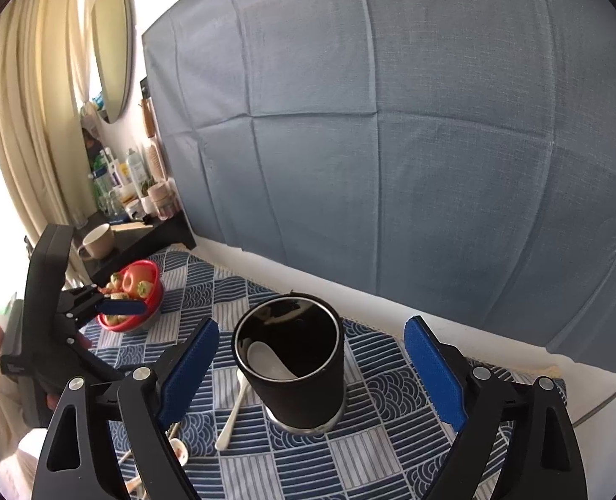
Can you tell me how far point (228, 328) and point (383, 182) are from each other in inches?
13.59

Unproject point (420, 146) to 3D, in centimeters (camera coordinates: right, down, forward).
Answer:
(12.8, -11.8, 25.8)

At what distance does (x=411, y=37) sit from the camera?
190 mm

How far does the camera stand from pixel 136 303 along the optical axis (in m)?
0.235

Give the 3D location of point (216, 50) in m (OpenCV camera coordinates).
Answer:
(-0.156, -0.340, 0.325)

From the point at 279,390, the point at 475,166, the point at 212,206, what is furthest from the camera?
the point at 212,206

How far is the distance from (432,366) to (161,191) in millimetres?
763

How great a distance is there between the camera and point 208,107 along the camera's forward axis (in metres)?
0.411

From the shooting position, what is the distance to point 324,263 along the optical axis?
469 mm

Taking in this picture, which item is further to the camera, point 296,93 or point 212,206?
point 212,206

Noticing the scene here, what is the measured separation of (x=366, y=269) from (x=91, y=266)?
27.80 inches

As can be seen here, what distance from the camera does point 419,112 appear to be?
9.31 inches

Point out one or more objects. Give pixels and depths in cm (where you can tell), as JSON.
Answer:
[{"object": "beige mug", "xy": [98, 242], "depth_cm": 53.0}, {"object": "oval mirror", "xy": [112, 50]}, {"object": "matte black cylindrical holder", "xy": [294, 361], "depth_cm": 29.4}, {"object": "dark shelf", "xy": [140, 239], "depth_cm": 61.4}, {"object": "creased blue-grey cloth backdrop", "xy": [414, 138], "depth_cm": 25.7}]

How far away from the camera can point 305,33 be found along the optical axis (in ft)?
0.809

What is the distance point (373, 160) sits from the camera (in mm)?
303

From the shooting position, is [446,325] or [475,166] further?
[446,325]

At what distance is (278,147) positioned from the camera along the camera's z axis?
37.7cm

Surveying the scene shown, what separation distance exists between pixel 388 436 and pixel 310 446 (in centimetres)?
9.8
